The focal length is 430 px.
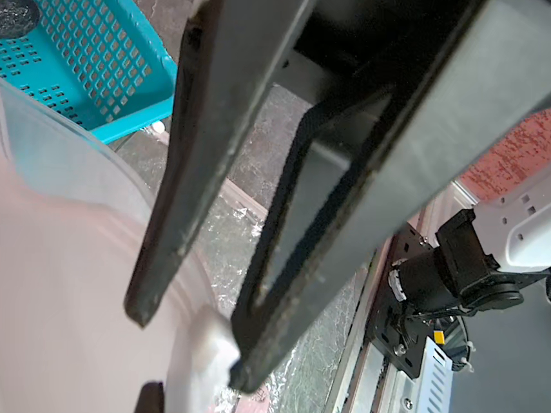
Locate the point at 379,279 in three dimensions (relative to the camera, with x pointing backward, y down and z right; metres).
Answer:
(-0.602, 0.082, 0.120)

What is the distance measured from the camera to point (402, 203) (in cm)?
8.7

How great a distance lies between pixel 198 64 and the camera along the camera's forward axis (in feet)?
0.248

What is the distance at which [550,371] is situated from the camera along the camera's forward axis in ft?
2.431

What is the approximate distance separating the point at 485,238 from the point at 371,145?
1.395 feet

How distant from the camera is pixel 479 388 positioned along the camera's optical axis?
622 mm

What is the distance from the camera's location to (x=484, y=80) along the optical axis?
83 millimetres

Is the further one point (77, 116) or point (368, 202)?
point (77, 116)

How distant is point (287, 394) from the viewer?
17.30 inches

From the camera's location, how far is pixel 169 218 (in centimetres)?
7.9

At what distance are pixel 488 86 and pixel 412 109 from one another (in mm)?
12

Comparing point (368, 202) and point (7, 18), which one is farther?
point (7, 18)

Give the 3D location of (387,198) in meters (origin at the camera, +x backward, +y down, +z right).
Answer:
(-0.086, -0.002, 0.019)

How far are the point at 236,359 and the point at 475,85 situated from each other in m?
0.065

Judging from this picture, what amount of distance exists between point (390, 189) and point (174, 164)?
3.9 centimetres

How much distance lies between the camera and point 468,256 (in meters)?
0.499

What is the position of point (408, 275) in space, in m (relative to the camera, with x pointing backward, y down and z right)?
(-0.569, 0.071, 0.144)

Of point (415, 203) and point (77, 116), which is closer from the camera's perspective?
point (415, 203)

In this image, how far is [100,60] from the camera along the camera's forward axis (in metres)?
0.395

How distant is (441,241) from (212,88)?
50.4 centimetres
